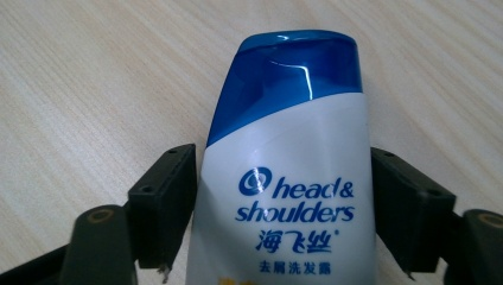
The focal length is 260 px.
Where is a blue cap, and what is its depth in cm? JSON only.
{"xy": [295, 67], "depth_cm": 7.8}
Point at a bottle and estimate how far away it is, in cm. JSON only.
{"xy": [284, 229], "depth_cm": 7.1}
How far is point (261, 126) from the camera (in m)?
0.074
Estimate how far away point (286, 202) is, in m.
0.072
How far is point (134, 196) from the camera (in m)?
0.061
